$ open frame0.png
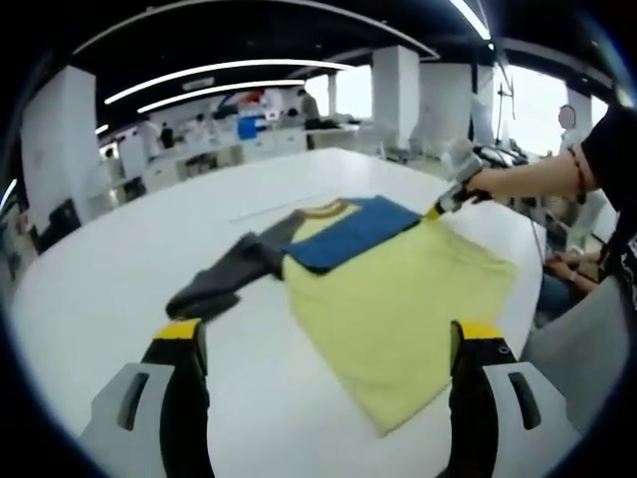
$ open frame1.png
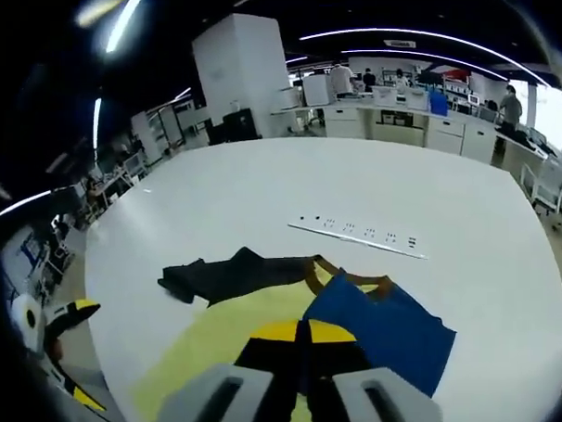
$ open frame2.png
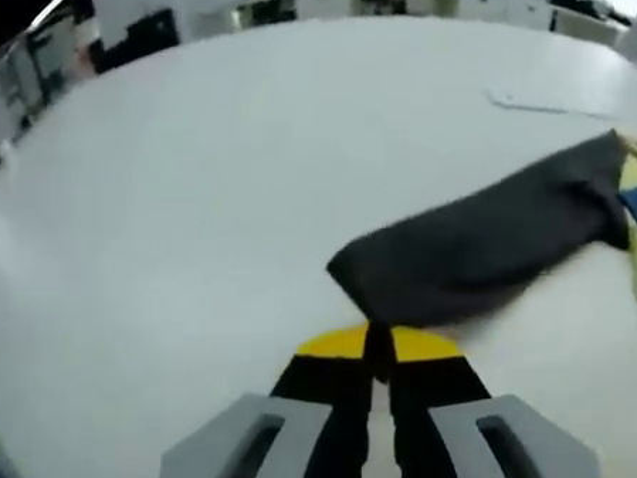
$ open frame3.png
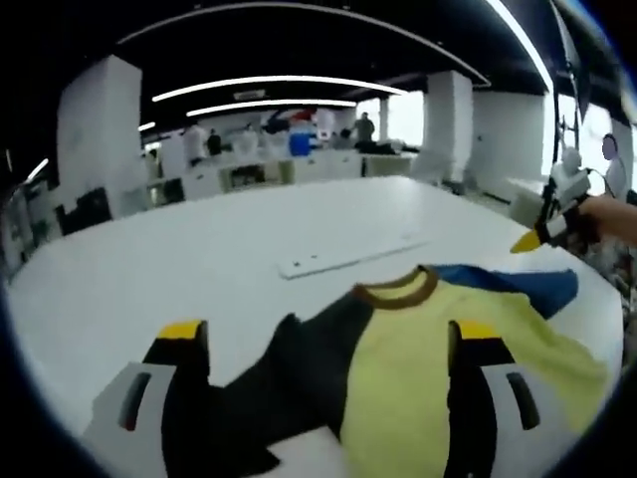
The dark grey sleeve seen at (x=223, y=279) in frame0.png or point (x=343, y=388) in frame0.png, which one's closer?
Point (x=343, y=388) in frame0.png is in front.
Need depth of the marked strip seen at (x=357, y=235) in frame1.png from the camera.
Close to 34 centimetres.
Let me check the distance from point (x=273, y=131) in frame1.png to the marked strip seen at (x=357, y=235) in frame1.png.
Around 268 centimetres.
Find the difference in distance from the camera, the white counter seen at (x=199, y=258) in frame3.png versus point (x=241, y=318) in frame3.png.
The white counter seen at (x=199, y=258) in frame3.png sits 12 centimetres further back.
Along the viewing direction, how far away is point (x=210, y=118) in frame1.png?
287 centimetres, roughly.
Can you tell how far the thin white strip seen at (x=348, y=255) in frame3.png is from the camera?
It's 37 centimetres away.
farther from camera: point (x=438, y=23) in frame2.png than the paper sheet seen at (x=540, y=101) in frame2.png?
yes
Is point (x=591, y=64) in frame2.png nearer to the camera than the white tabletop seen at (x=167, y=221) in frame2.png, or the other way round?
I'd say the white tabletop seen at (x=167, y=221) in frame2.png.
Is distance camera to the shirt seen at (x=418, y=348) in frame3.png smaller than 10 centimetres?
no
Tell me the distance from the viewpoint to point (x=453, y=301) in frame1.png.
I'd estimate 18 centimetres.
